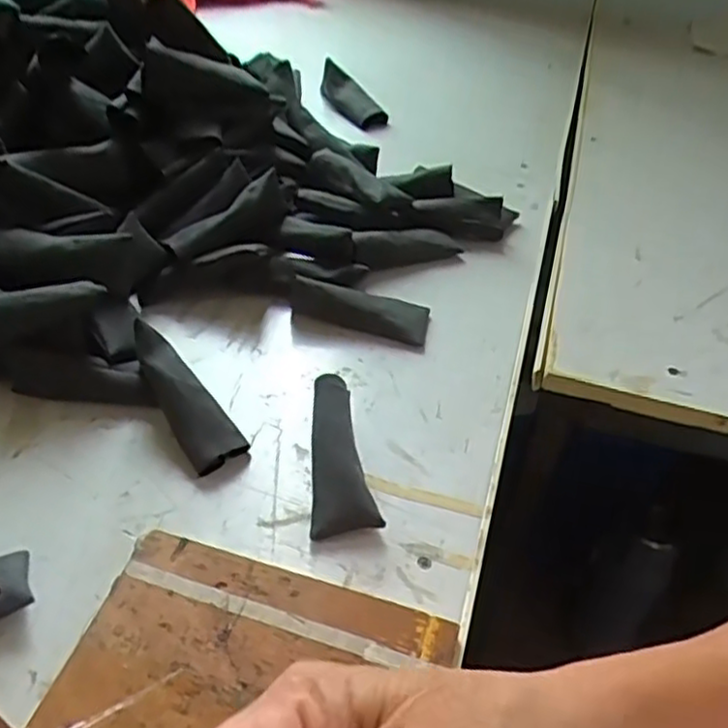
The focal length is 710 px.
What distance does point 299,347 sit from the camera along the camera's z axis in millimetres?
542

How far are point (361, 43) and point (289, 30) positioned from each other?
11.1cm

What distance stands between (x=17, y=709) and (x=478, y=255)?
467 mm

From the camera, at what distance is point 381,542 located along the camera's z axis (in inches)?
16.24

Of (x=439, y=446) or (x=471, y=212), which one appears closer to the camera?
(x=439, y=446)

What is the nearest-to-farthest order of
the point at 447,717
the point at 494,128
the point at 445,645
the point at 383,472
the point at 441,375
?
the point at 447,717, the point at 445,645, the point at 383,472, the point at 441,375, the point at 494,128

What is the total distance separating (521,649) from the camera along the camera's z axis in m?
0.961

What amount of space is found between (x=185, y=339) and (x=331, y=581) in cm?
22.7

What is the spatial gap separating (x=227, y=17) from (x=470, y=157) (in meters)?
0.420

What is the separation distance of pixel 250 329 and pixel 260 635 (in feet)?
0.810

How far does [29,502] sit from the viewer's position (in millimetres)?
421

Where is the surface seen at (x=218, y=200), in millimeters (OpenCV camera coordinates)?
(-122, -137, 598)

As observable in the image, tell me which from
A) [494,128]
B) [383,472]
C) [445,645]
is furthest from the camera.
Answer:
[494,128]

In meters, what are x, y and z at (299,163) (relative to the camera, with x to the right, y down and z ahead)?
(-0.059, -0.185, 0.659)

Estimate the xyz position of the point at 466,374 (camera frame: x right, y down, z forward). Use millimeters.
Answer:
(75, 7, 522)

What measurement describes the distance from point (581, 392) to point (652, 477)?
34.5 cm

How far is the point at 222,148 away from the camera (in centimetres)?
59.7

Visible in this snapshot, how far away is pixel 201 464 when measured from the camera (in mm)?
439

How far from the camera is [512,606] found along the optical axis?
95.4 centimetres

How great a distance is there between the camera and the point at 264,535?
1.357 ft

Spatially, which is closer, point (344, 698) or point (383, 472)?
point (344, 698)

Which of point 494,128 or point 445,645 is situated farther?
point 494,128

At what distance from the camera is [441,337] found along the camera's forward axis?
0.544 meters
